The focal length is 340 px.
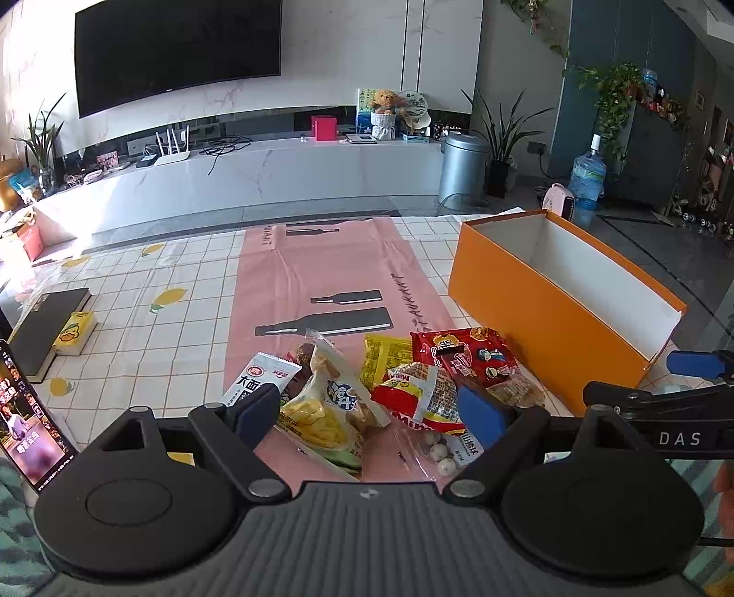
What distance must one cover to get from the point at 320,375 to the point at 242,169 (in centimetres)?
161.2

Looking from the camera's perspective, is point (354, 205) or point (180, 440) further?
point (354, 205)

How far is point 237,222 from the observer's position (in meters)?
1.57

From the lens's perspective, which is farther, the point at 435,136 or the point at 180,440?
the point at 435,136

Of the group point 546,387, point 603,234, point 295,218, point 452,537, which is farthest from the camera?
point 603,234

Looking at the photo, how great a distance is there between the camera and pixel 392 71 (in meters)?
1.64

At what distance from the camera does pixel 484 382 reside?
34.6 centimetres

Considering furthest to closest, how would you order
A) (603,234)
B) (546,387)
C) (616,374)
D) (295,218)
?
1. (603,234)
2. (295,218)
3. (546,387)
4. (616,374)

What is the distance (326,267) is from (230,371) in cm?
23.8

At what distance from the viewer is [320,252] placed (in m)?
0.56

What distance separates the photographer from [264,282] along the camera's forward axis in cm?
49.9

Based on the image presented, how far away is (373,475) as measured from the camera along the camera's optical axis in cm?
27.7

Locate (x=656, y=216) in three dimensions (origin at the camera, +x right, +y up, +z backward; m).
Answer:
(2.856, 0.902, -2.406)

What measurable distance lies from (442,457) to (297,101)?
1925 mm

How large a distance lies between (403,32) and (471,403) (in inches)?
83.05

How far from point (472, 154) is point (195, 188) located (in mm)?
1460

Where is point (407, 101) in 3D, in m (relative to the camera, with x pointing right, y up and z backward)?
(0.227, 1.207, -1.743)

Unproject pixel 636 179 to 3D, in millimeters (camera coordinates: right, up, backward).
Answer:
(2319, 1106, -2134)

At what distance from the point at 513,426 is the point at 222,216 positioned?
1.80 m

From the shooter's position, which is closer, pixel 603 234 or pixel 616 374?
pixel 616 374

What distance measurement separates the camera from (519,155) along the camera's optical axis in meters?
2.18

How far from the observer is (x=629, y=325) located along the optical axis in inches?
16.67

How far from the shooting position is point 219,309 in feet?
1.47
